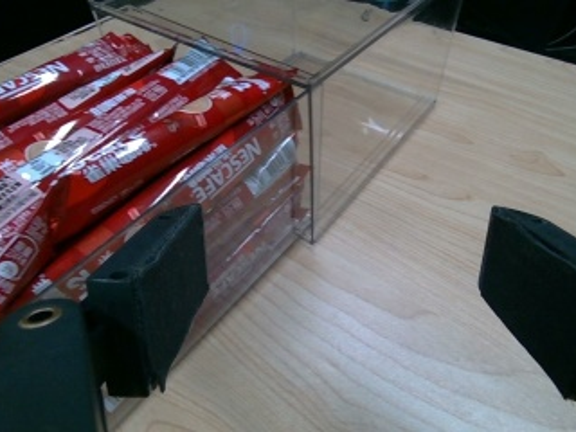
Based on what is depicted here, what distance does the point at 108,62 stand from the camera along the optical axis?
0.677ft

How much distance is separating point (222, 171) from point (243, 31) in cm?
21.8

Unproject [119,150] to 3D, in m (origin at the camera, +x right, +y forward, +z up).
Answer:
(-0.056, 0.133, 0.022)

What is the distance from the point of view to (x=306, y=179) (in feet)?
0.690

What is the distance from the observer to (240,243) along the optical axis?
0.620 feet

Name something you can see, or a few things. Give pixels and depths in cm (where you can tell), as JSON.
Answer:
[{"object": "sachets", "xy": [65, 143], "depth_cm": 14.9}, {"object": "clear box wall", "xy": [353, 116]}]

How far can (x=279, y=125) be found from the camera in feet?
0.594

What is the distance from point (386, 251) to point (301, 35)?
248 mm

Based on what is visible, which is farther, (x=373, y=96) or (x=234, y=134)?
(x=373, y=96)

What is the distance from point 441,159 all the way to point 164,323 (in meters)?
0.264

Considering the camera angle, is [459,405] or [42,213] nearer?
[42,213]

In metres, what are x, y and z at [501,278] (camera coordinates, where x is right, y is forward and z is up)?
(0.051, 0.090, -0.015)

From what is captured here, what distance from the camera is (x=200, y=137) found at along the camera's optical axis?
15.2 cm

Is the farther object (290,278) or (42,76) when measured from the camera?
(290,278)

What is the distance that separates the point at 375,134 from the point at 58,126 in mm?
171

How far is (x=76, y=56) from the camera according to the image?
0.200 metres

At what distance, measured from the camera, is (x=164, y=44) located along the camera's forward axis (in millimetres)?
211

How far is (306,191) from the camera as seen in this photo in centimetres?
21.8
